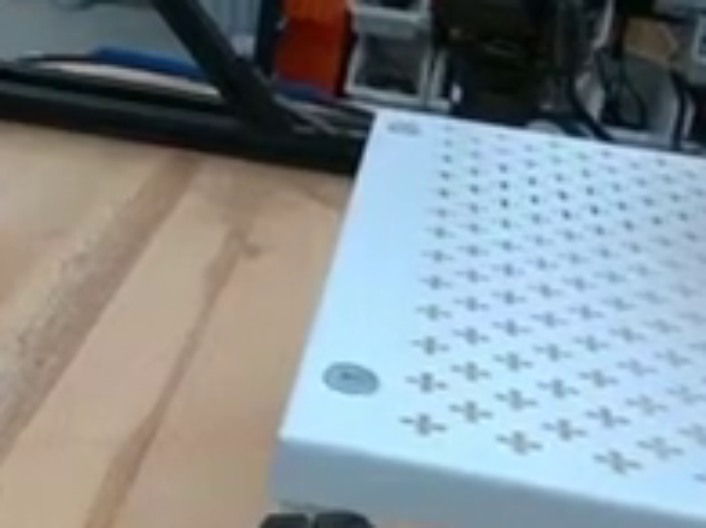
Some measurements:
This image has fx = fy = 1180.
Question: So how far away from us is point (x=635, y=16) in this picture?
A. 255.3cm
B. 132.1cm
Answer: A

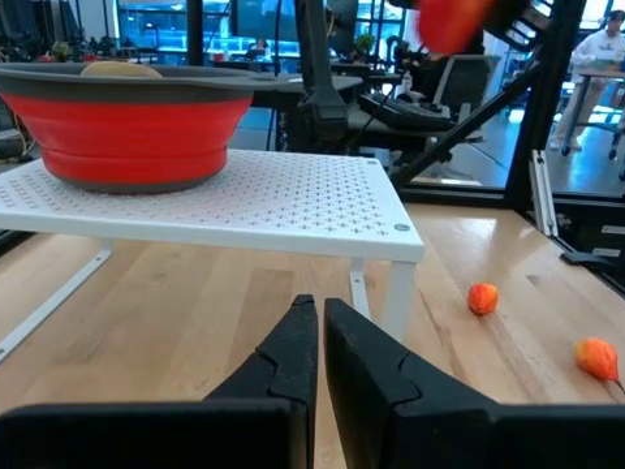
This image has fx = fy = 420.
Question: So how far away from us is point (x=516, y=193) in this picture?
A. 75.7cm
B. 110.0cm
Answer: A

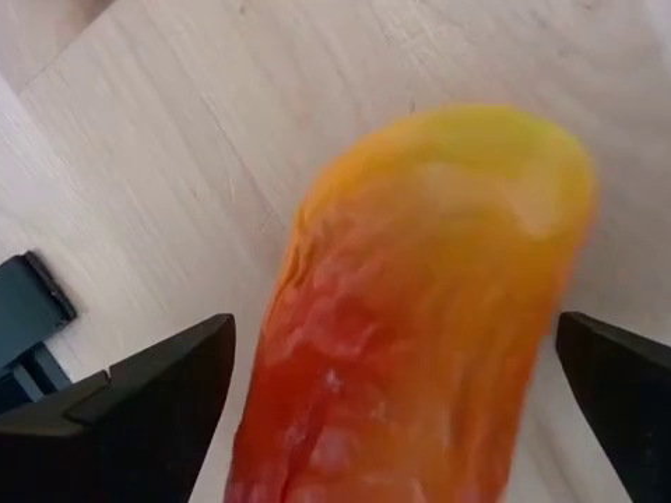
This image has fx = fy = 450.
Question: So how far away from us is point (x=264, y=193) in this picture?
A. 6.7cm
B. 12.1cm
Answer: B

